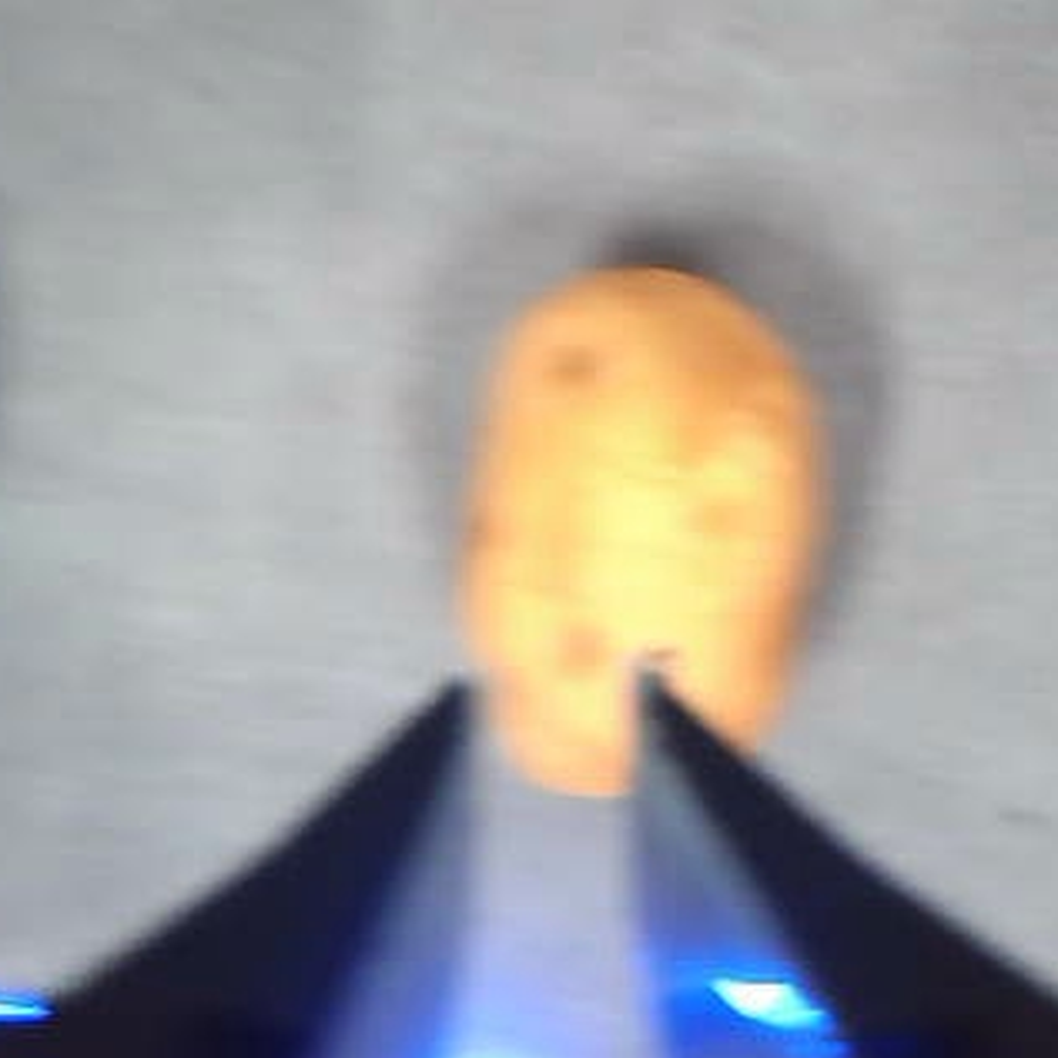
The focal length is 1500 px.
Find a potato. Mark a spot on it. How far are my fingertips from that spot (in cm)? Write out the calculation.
Where the fingertips would meet: at (567, 711), depth ~ 13.4 cm
Potato: at (651, 457), depth ~ 25.3 cm
Ahead = object depth - fingertip depth = 25.3 - 13.4 = 11.9 cm
Right of the fingertips ~ 1.4 cm
Down from the fingertips ~ -2.0 cm
Total distance = sqrt(ahead**2 + right**2 + down**2) = sqrt(11.9**2 + 1.4**2 + (-2.0)**2) = 12.1 cm
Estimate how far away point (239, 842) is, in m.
0.331
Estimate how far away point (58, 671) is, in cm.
34.0
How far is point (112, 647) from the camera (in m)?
0.336
